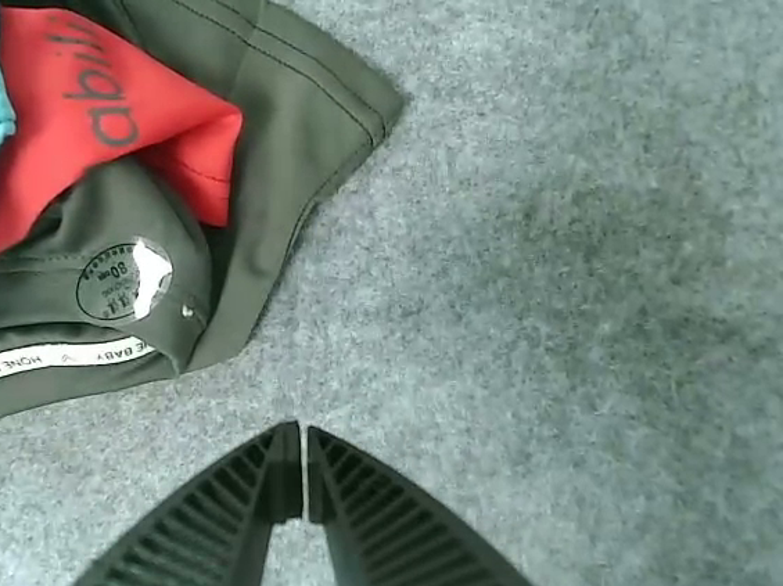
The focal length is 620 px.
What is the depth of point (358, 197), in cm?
22.6
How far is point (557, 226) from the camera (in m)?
0.219
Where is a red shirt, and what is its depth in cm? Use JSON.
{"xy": [78, 154], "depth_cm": 17.1}
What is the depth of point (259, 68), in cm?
22.2
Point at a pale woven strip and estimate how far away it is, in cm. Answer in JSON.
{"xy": [22, 366], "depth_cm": 20.5}
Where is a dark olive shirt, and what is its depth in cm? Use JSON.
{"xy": [258, 166], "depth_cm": 22.0}
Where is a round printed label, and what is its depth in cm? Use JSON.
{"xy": [119, 284], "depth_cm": 19.8}
